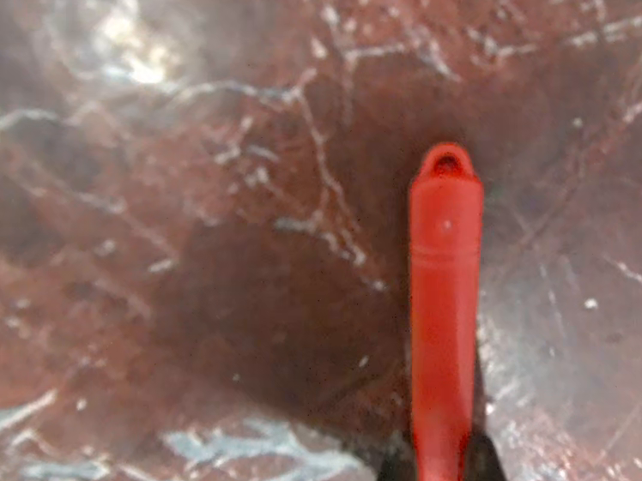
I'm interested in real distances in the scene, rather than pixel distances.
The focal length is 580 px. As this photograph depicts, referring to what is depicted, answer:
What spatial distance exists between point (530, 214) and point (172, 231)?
0.153 feet

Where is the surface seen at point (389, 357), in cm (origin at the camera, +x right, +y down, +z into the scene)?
(1.1, 1.6, 9.0)

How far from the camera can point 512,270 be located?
0.263 ft

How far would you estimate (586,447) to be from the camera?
0.100m

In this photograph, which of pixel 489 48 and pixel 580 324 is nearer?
pixel 489 48

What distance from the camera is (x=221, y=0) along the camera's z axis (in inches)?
2.47

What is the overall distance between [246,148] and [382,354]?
3.6 cm

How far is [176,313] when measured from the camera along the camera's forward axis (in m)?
0.087

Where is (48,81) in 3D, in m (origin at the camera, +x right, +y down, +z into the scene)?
(-0.029, -0.017, 0.069)

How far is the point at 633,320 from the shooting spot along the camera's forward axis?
0.276ft

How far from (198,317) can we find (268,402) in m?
0.018

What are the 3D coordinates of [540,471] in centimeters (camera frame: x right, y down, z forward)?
(3.9, 3.7, 10.3)

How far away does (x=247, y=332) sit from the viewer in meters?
0.088

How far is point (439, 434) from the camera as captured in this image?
91mm

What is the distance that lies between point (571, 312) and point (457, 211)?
0.089ft

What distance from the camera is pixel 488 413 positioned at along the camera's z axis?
0.314ft

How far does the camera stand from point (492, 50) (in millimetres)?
63

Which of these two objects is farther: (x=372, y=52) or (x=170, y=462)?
(x=170, y=462)

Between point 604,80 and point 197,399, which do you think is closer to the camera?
point 604,80

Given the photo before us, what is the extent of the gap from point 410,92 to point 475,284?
2.8 cm
